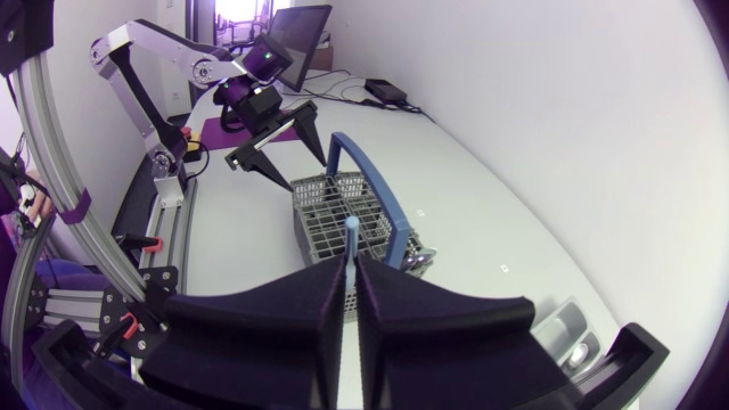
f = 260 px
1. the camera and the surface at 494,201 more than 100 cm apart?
no
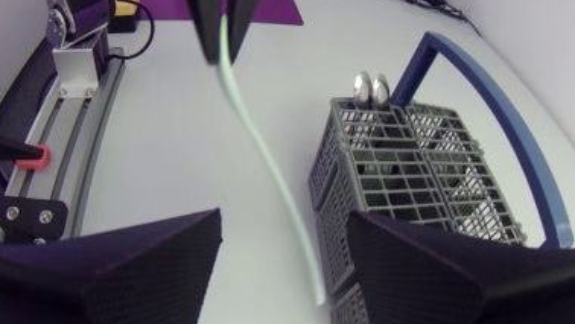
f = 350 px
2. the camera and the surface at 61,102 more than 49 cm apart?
no
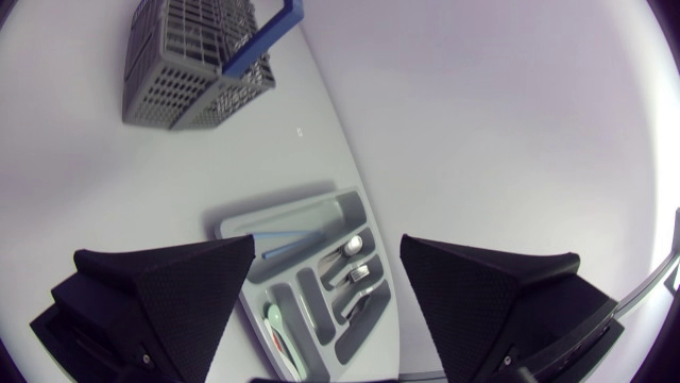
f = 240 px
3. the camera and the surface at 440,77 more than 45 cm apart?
yes
